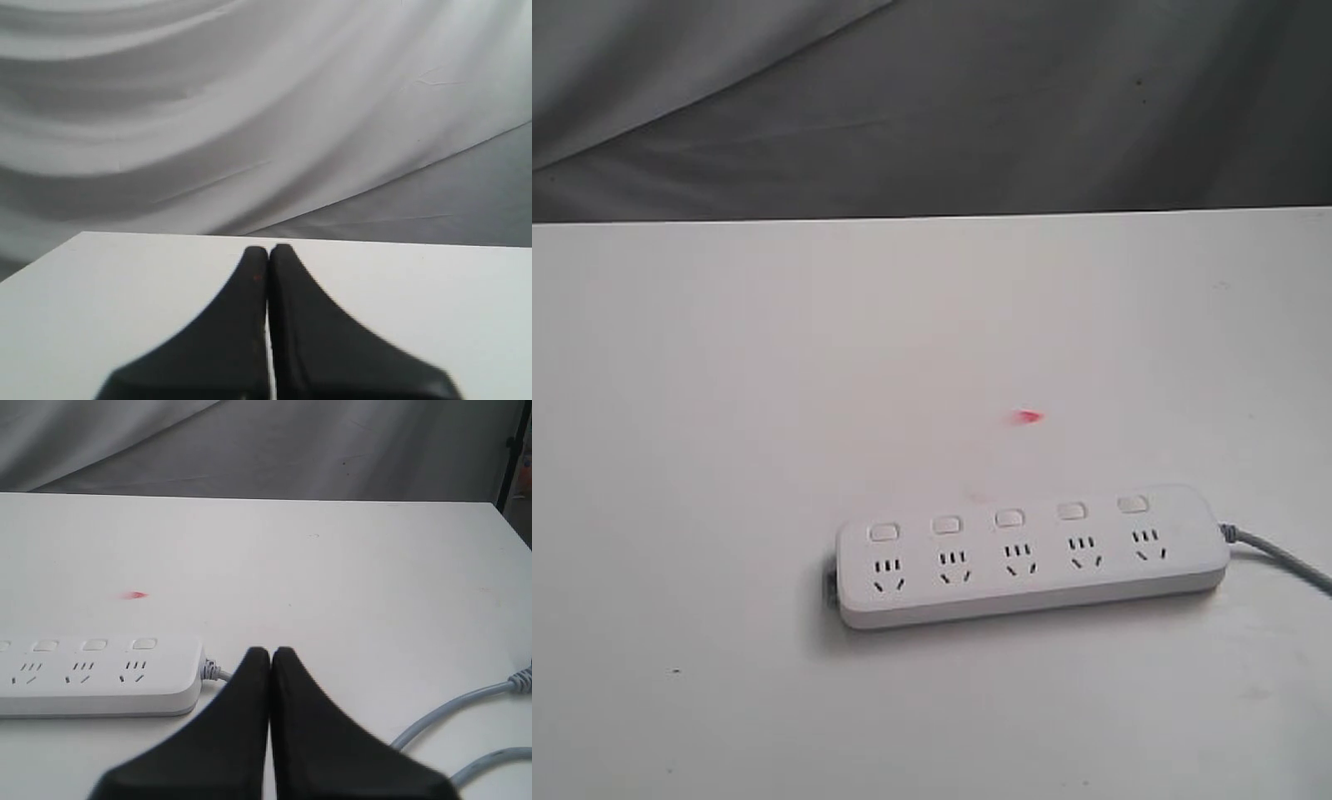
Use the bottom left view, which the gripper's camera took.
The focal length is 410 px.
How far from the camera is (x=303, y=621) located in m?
0.420

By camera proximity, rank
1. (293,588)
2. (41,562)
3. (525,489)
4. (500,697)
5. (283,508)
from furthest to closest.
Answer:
(525,489)
(283,508)
(41,562)
(293,588)
(500,697)

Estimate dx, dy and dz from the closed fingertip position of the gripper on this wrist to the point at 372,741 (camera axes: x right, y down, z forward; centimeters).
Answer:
(1.6, -0.7, -5.1)

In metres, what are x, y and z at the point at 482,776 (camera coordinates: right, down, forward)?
(0.148, 0.131, 0.280)

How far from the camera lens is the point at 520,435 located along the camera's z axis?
1.041 meters

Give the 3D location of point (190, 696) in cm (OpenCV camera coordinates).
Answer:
(-5.8, 8.8, 32.1)

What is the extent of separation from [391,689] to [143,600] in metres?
0.272

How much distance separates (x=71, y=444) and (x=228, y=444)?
46.1 centimetres

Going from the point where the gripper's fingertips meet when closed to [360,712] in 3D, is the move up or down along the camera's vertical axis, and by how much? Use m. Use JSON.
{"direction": "down", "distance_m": 0.068}

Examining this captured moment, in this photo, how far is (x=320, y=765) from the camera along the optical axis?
0.194ft

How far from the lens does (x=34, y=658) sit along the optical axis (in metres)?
0.336

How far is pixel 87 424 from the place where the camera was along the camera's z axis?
1.159 m

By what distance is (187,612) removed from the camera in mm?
435

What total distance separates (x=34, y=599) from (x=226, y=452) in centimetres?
82.1

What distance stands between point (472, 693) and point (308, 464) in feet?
3.065

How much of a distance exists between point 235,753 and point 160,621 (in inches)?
14.72

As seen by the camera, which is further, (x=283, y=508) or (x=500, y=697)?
(x=283, y=508)

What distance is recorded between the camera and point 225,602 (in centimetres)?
44.8

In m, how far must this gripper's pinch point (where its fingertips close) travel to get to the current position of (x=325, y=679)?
0.245

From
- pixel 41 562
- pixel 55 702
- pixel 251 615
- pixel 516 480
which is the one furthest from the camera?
pixel 516 480

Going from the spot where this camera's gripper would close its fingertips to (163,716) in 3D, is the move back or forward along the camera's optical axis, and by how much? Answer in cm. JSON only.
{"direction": "forward", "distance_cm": 20.4}

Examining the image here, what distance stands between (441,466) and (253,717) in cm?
121.2

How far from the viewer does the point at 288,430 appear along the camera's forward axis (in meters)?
1.122

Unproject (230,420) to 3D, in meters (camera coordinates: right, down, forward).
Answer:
(-0.093, -0.442, 1.121)

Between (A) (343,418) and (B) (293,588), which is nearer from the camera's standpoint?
(B) (293,588)

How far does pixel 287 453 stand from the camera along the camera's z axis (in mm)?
1155
